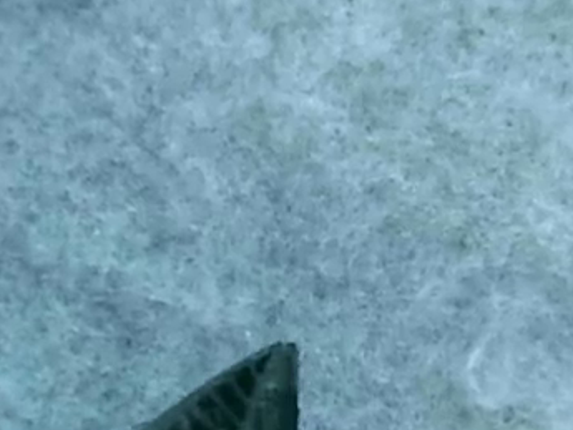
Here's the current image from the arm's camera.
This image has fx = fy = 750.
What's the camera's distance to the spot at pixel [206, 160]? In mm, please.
145
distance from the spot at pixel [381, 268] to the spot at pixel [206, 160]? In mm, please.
39
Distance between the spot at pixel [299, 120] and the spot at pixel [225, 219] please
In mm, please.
24
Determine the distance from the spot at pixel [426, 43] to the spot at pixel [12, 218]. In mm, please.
86
